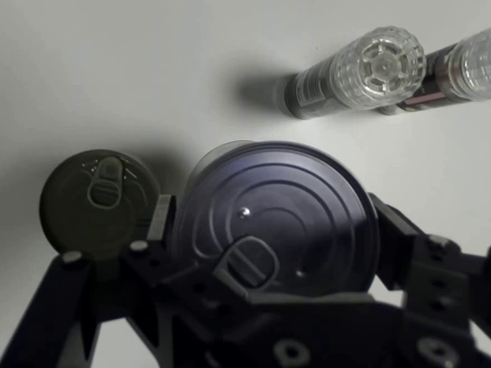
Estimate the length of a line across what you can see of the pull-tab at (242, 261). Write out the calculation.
True size ≈ 2.0 cm
Edge pixels: (228, 247), (266, 285)
Size in the image = √((266 − 228)² + (285 − 247)²) = 54 px
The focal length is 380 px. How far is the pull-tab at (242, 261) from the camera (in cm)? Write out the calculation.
Distance from the camera = focal length × true size / size in the image = 380 × 2.0 / 54 = 14.1 cm
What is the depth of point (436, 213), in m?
0.361
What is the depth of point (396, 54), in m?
0.223
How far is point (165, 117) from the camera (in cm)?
34.0
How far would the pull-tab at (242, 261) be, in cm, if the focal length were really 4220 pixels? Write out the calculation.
Distance from the camera = focal length × true size / size in the image = 4220 × 2.0 / 54 = 156.3 cm
